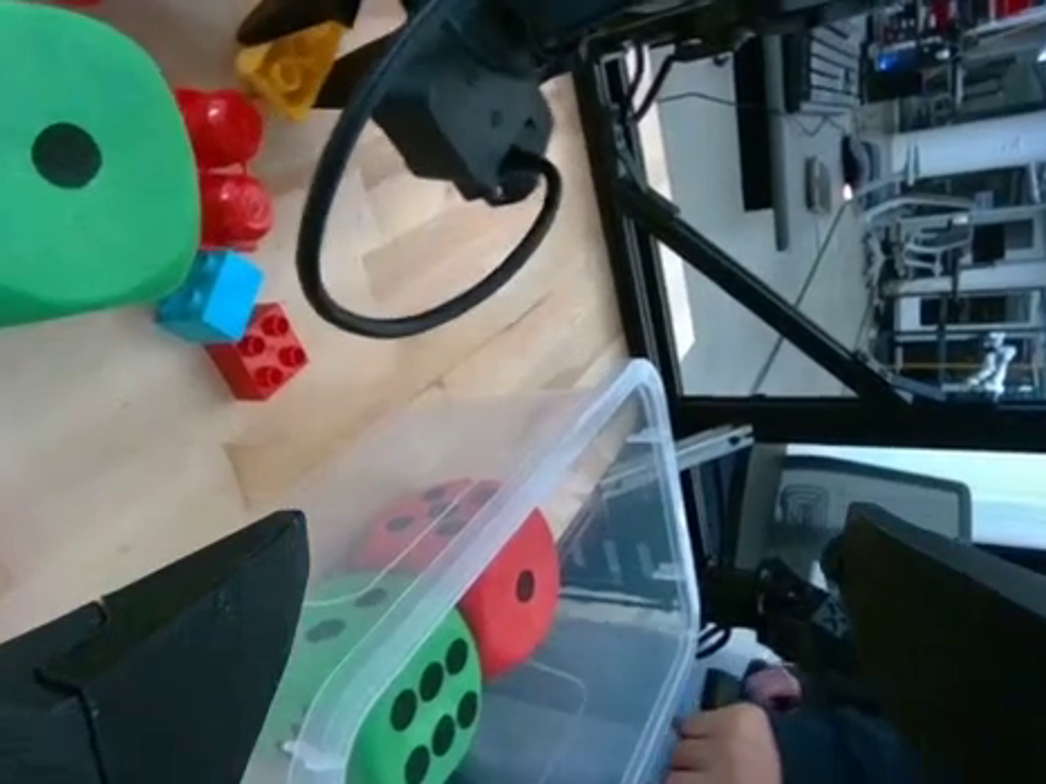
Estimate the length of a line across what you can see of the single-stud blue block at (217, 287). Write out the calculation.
Physical span ≈ 3.9 cm
Edges: (191, 340), (234, 253)
Span in the image = √((234 − 191)² + (340 − 253)²) = 97 px
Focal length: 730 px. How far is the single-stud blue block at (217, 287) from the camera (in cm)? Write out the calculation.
Depth = focal length × physical span / span in the image = 730 × 3.9 / 97 = 29.4 cm
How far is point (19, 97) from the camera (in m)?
0.18
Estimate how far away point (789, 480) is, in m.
2.34
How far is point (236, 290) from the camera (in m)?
0.29
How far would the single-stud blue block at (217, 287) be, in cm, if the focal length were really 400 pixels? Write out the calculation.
Depth = focal length × physical span / span in the image = 400 × 3.9 / 97 = 16.1 cm
